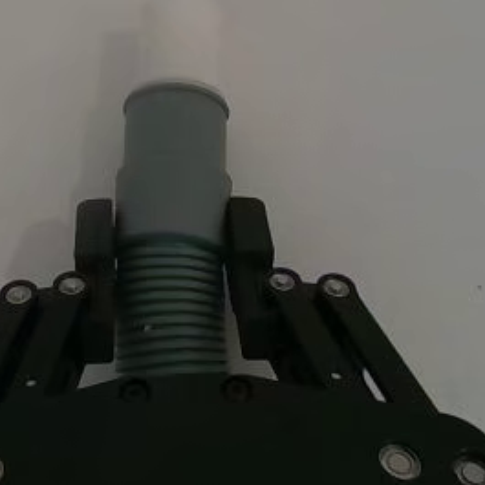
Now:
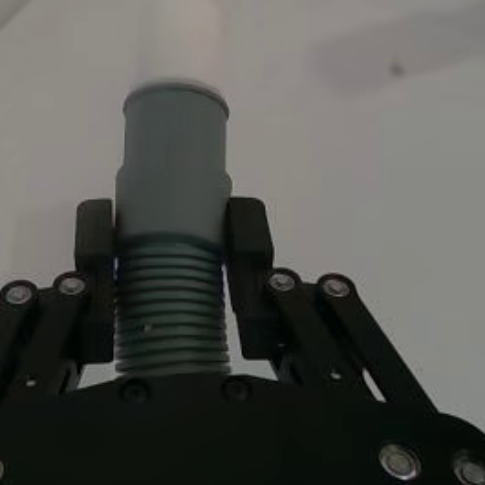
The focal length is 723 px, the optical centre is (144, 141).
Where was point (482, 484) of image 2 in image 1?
on the gripper
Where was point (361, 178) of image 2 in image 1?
[461, 33]
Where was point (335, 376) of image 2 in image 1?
on the gripper
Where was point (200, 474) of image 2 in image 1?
on the gripper
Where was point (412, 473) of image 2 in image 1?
on the gripper
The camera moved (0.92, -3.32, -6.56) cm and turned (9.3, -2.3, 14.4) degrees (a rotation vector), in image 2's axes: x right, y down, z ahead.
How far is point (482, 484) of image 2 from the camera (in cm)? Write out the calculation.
Same point in image 1: it moves with the camera, so can't triangulate
Depth: about 8.5 cm
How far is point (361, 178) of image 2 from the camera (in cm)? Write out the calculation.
Same point in image 1: (461, 33)
Lens distortion: small
With the camera's turn undone = (461, 33) rotated by (-9.3, 2.3, -14.4) degrees = (467, 70)
Shift in y = 70 - 178 = -108 px
Pixels from centre = 70 - 141 = -71 px
Depth = (focal length * move down - pixels from centre * move ahead) / shift = (723 * (-3.32) - (-71) * (-6.56)) / (-108) = (-2400.36 - 465.76) / (-108) = -2866.12 / (-108) = 26.5 cm
